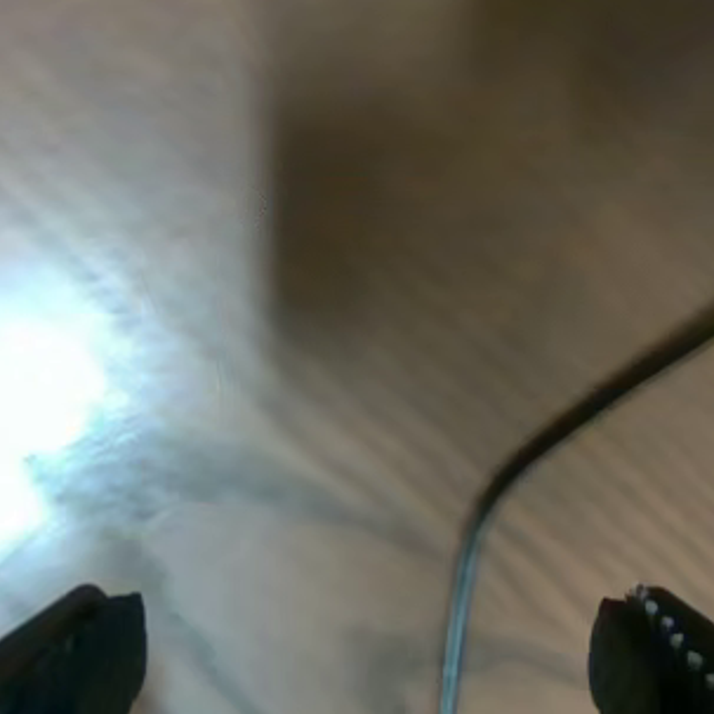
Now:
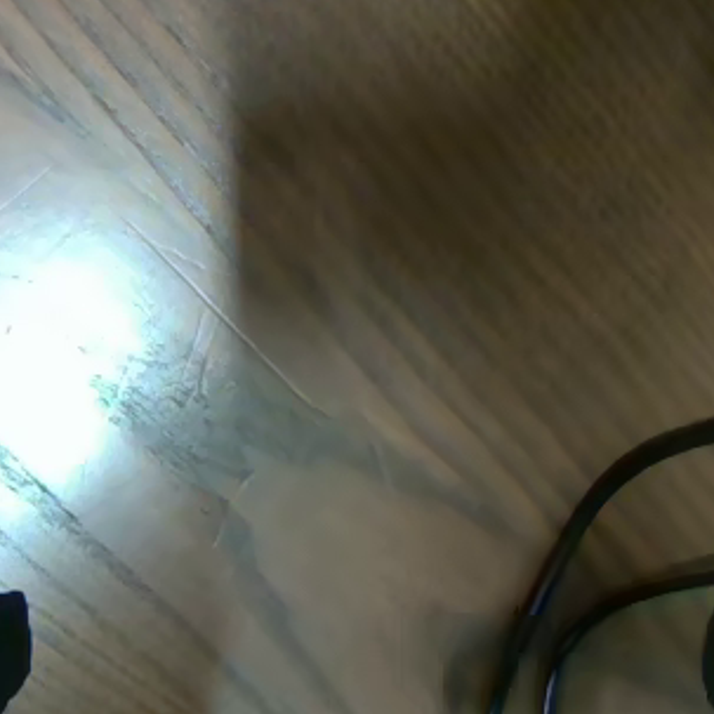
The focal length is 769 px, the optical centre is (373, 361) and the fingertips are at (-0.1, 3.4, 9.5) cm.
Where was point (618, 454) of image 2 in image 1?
[510, 450]
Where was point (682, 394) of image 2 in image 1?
[566, 383]
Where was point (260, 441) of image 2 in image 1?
[164, 480]
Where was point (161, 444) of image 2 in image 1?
[66, 491]
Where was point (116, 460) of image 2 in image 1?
[23, 513]
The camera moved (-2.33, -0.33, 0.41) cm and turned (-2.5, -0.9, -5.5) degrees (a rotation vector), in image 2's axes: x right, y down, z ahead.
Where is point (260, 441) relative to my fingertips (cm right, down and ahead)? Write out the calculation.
Same point in image 1: (164, 480)
Lens distortion: small
With the camera's turn undone = (164, 480) rotated by (2.5, 0.9, 5.5) degrees = (169, 426)
Parallax in x = 169 - 260 = -91 px
Pixels from centre = 169 - 373 = -204 px
Depth = (focal length * move right - pixels from centre * move ahead) / parallax = (769 * (-2.33) - (-204) * 0.41) / (-91) = (-1791.77 - (-83.64)) / (-91) = -1708.13 / (-91) = 18.8 cm
Right of the camera = (x - centre x) * depth / focal length = (260 - 373) * 18.8 / 769 = -2.8 cm
Down from the camera = (y - centre y) * depth / focal length = (441 - 361) * 18.8 / 769 = 2.0 cm
From the fingertips = (right, down, depth) - fingertips = (-2.8, 2.0, 18.8) - (-0.1, 3.4, 9.5) = (-2.7, -1.4, 9.3) cm
Between the fingers? no
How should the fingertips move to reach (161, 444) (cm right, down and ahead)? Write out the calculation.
Same point in image 1: (66, 491)
Lens distortion: small
With the camera's turn undone = (66, 491) rotated by (2.5, 0.9, 5.5) degrees = (72, 427)
Parallax in x = 72 - 161 = -89 px
Pixels from centre = 72 - 373 = -301 px
Depth = (focal length * move right - pixels from centre * move ahead) / parallax = (769 * (-2.33) - (-301) * 0.41) / (-89) = (-1791.77 - (-123.41)) / (-89) = -1668.36 / (-89) = 18.7 cm
Right of the camera = (x - centre x) * depth / focal length = (161 - 373) * 18.7 / 769 = -5.2 cm
Down from the camera = (y - centre y) * depth / focal length = (444 - 361) * 18.7 / 769 = 2.0 cm
From the fingertips = (right, down, depth) - fingertips = (-5.2, 2.0, 18.7) - (-0.1, 3.4, 9.5) = (-5.1, -1.4, 9.2) cm
Between the fingers? no
